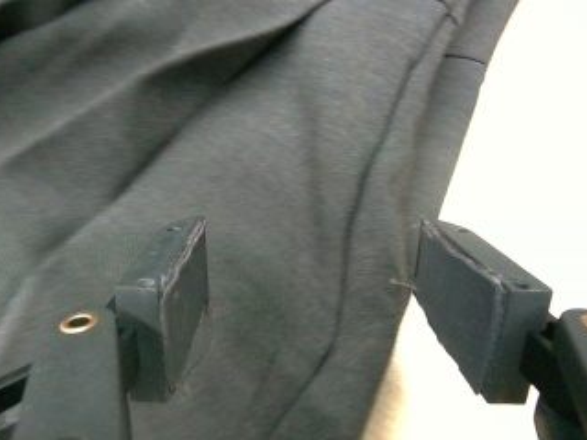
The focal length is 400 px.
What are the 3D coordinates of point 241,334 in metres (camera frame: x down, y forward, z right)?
(0.034, 0.116, -0.015)

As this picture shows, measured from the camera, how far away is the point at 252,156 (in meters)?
0.15

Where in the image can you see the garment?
[164,138]

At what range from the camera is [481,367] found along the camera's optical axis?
2.78 inches

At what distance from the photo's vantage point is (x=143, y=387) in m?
0.07

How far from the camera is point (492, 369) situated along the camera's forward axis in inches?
2.71

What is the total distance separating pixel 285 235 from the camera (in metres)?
0.14

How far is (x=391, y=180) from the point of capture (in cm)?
14.3

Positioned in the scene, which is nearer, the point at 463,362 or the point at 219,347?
the point at 463,362

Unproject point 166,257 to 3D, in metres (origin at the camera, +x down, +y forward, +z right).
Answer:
(0.007, 0.077, -0.025)

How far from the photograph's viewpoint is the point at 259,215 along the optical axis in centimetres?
14.1

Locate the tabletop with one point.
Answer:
(586, 138)

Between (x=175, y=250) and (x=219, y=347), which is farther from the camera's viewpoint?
(x=219, y=347)

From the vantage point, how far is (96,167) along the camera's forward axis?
15.0cm

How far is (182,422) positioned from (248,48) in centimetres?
14.6

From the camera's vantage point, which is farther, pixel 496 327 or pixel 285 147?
pixel 285 147

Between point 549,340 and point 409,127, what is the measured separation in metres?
0.11

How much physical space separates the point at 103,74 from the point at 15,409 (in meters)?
0.15

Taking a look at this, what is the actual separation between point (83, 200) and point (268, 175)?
7.1 centimetres
